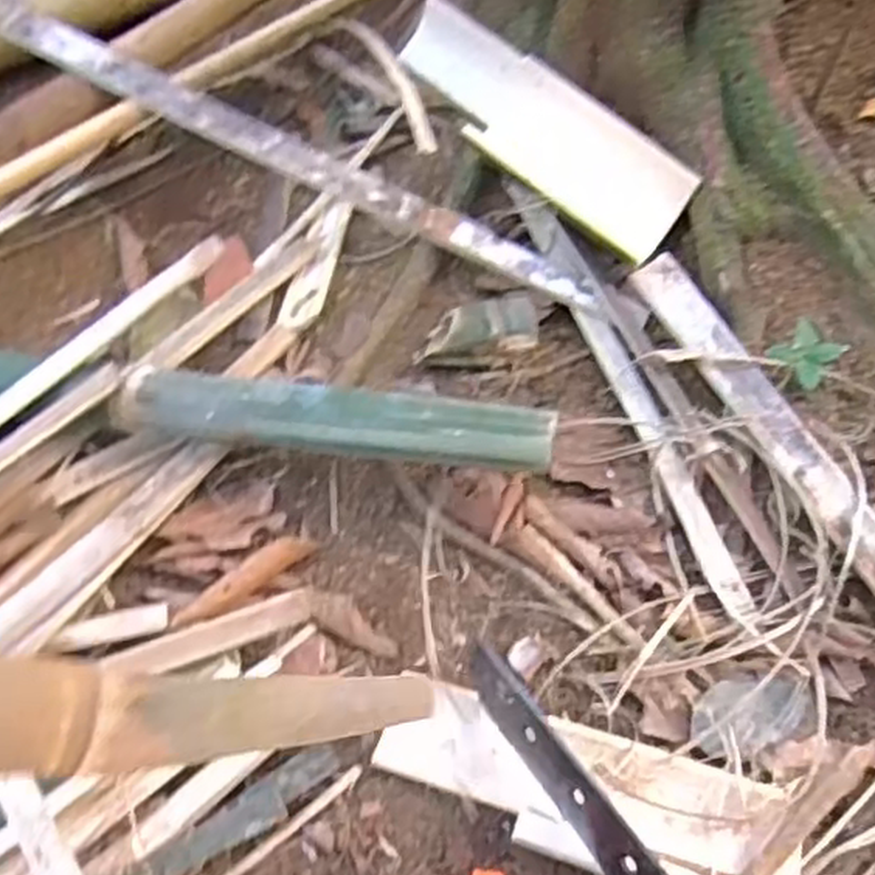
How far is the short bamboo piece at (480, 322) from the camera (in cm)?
81.6
